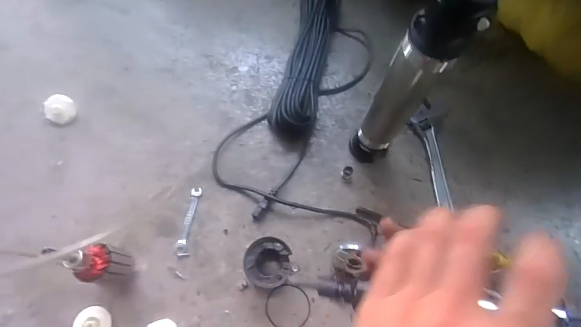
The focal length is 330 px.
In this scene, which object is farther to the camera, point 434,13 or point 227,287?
point 227,287

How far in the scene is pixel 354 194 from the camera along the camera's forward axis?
0.63 meters

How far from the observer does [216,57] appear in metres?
0.73

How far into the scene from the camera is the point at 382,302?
181 mm

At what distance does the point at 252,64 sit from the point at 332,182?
31.7cm

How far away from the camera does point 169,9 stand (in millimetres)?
786

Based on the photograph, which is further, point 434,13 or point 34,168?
point 34,168

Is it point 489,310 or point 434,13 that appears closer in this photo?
point 489,310

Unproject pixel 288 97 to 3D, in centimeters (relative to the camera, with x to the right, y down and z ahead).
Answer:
(-0.4, -12.8, 64.6)

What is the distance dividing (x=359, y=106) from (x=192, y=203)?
0.39m

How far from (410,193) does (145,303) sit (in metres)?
0.50

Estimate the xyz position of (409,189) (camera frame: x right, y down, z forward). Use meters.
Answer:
(0.224, 0.048, 0.635)

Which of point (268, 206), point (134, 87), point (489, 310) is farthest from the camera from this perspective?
point (134, 87)

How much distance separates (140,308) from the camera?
0.54m

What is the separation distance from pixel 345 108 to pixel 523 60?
1.290ft

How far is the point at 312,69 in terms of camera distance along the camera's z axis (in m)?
0.67

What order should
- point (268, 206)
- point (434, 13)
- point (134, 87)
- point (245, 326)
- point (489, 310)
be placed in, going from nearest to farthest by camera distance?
point (489, 310) → point (434, 13) → point (245, 326) → point (268, 206) → point (134, 87)

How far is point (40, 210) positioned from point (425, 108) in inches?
29.97

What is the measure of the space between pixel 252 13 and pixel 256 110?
0.26 meters

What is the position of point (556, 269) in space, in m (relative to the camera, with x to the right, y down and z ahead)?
(0.119, 0.047, 0.150)

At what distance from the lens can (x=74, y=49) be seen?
0.72 meters

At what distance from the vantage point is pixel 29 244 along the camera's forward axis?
57.3 centimetres

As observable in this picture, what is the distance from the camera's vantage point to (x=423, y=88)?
1.469ft
